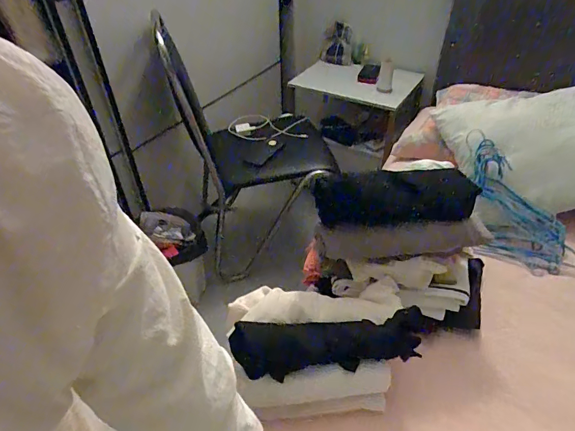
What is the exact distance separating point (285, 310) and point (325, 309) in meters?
0.069

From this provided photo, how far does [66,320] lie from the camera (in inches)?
8.94

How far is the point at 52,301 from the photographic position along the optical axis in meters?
0.216

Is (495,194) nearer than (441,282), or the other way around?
(441,282)

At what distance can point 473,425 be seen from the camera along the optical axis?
0.656m

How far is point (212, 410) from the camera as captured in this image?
0.343m

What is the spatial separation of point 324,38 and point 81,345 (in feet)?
5.777

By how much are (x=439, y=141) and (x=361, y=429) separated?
2.508 ft

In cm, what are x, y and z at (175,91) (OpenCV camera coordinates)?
(-30.9, -34.2, 112.2)

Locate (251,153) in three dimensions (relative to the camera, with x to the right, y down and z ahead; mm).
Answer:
(-128, -221, 1457)

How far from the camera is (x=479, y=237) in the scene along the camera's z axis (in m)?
0.750

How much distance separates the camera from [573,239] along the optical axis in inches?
37.17

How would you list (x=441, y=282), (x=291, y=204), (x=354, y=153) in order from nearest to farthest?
(x=441, y=282) → (x=291, y=204) → (x=354, y=153)

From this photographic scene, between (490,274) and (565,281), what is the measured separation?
16.6cm

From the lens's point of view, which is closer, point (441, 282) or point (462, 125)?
point (441, 282)

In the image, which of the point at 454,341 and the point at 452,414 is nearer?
the point at 452,414

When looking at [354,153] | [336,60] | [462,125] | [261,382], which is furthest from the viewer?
[336,60]

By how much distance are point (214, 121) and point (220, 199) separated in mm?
452

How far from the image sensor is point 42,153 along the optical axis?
19.5 cm

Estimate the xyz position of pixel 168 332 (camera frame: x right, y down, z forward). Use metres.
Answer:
(-0.092, 0.091, 0.314)

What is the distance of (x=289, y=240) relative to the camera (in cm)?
141.2

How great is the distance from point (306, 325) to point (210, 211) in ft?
2.900

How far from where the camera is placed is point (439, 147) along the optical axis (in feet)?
3.542
